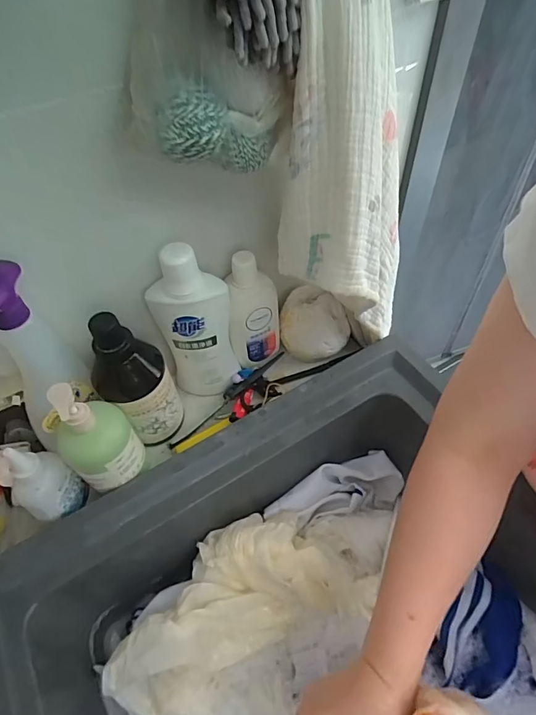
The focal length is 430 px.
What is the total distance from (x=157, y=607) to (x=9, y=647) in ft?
0.514

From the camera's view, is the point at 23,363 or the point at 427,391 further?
the point at 427,391

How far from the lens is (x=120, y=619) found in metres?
0.542

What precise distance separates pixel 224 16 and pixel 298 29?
0.062 m

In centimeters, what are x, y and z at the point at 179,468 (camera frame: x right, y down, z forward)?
(-10.7, 13.5, 52.0)

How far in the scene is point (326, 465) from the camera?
612mm

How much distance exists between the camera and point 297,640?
506 mm

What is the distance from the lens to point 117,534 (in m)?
0.485

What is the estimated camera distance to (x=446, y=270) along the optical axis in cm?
117.0

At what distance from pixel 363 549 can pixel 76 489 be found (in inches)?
14.29

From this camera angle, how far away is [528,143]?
3.014ft

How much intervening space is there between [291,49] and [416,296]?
3.246 ft

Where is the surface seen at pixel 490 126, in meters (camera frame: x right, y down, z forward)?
(0.431, -0.447, 0.834)

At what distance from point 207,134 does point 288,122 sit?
0.286 ft

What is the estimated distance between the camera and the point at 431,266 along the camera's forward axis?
113.0cm

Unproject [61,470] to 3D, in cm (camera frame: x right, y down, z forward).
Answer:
(-23.1, 12.6, 48.1)

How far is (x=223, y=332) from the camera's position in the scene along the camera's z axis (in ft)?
1.746

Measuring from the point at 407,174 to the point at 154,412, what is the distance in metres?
0.461

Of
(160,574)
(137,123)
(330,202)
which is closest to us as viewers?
(137,123)

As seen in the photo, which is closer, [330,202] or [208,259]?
[330,202]

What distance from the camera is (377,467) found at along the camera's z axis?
0.623m

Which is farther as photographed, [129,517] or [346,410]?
[346,410]

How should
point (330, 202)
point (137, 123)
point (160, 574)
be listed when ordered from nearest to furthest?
1. point (137, 123)
2. point (330, 202)
3. point (160, 574)
